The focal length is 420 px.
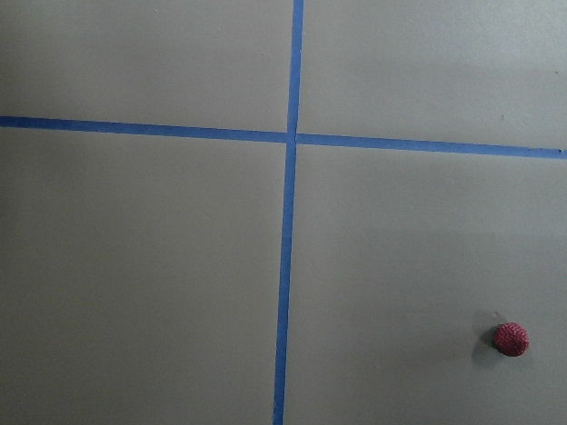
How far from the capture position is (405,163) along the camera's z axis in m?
0.406

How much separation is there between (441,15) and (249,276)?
31.2cm

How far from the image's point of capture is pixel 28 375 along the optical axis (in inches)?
15.12

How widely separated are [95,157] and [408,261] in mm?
309

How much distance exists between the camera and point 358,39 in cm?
40.6

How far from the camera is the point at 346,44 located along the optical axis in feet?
1.330

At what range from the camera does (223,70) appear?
399 millimetres

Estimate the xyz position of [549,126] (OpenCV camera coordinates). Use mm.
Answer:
(261, -84, 413)

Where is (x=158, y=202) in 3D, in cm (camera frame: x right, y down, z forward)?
(-11.6, -1.0, 39.3)

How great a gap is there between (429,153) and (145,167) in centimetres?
26.9

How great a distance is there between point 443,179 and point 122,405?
369 millimetres

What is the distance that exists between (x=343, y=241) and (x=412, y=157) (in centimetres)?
10.4

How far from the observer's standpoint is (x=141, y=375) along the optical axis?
0.389 metres

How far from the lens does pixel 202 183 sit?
396mm

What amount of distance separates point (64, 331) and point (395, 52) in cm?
40.6

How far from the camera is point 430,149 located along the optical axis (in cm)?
40.8

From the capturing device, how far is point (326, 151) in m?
0.402

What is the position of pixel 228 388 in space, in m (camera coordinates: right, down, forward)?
(-0.051, 0.164, 0.393)
